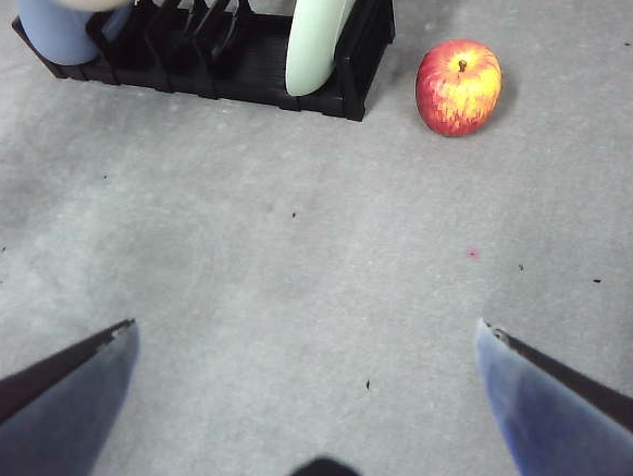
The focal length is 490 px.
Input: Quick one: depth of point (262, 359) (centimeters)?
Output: Its depth is about 38.7 cm.
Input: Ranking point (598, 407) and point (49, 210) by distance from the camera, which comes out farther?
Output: Point (49, 210) is further.
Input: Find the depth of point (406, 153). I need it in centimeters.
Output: Maybe 45.0 cm.
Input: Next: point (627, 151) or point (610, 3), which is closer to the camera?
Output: I'd say point (627, 151).
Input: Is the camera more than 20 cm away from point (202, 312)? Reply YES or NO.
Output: YES
